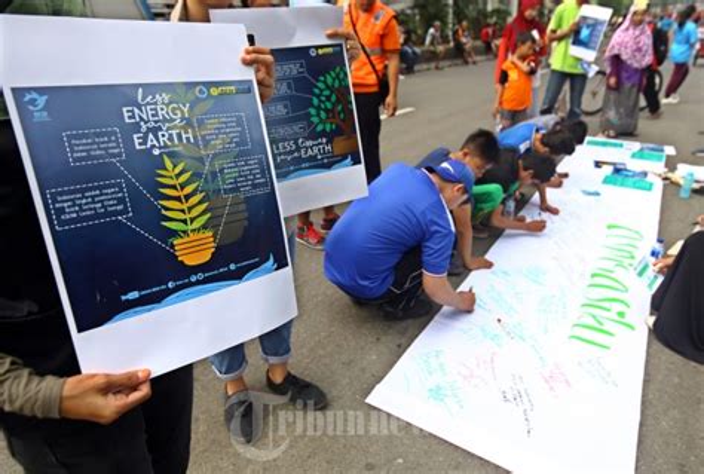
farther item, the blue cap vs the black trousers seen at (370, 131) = black trousers
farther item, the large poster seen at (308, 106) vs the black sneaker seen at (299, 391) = black sneaker
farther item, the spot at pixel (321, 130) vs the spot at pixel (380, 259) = spot at pixel (380, 259)
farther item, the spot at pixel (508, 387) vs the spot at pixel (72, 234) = spot at pixel (508, 387)
